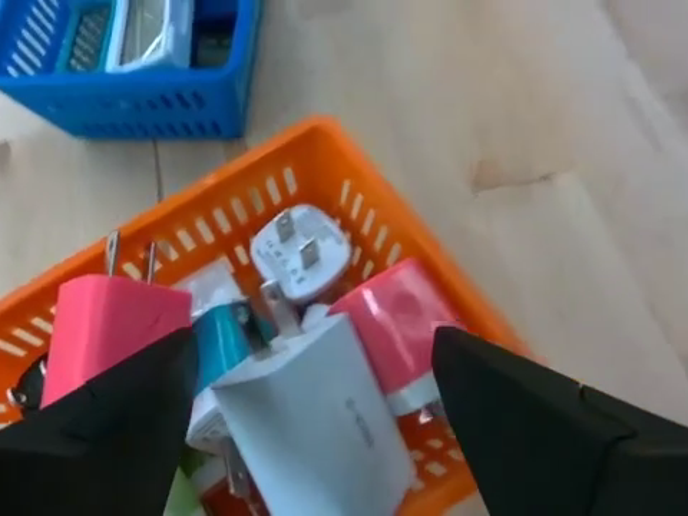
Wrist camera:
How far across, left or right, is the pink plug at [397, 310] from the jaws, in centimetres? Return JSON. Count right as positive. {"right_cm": 2.1}
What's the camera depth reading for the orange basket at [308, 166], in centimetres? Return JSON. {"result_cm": 15.6}
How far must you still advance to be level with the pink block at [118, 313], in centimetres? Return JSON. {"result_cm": 0.9}
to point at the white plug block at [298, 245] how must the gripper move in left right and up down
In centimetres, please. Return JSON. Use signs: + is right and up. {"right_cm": -0.3, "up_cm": 0.8}
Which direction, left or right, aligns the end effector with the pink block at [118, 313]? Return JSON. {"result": "left"}
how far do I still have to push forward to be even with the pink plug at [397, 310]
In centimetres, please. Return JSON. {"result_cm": 1.1}
